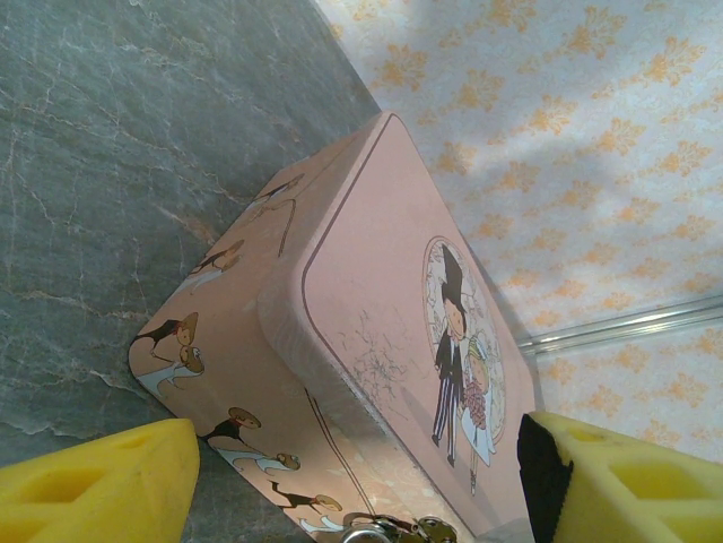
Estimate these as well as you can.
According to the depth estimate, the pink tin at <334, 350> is 5 inches from the camera.
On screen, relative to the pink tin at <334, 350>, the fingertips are lower.
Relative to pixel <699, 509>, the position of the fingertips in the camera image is higher.
